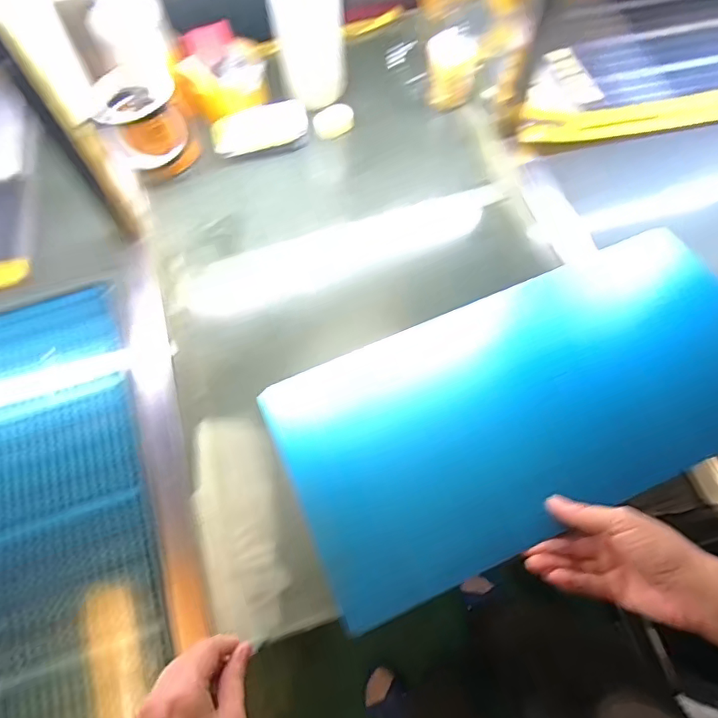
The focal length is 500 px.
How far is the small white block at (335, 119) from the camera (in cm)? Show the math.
Opposite edges: (312, 121), (354, 121)
Real span ≈ 5.7 cm
Apparent span = 354 - 312 = 42 px
Distance = focal length · real span / apparent span = 500 · 5.7 / 42 = 67.9 cm
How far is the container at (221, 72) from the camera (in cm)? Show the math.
Opposite edges: (203, 26), (236, 113)
Real span ≈ 12.4 cm
Apparent span = √((236 - 203)² + (113 - 26)²) = 93 px
Distance = focal length · real span / apparent span = 500 · 12.4 / 93 = 66.7 cm
